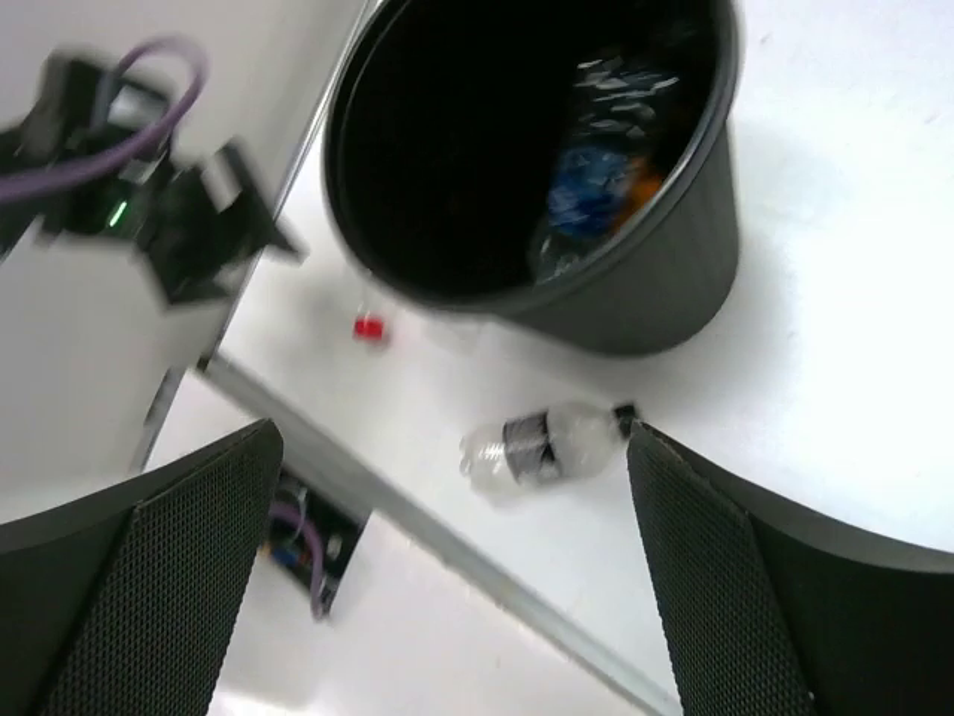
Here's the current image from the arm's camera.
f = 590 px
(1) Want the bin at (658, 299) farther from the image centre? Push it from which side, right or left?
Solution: left
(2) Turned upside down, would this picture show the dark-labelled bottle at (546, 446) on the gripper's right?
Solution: no
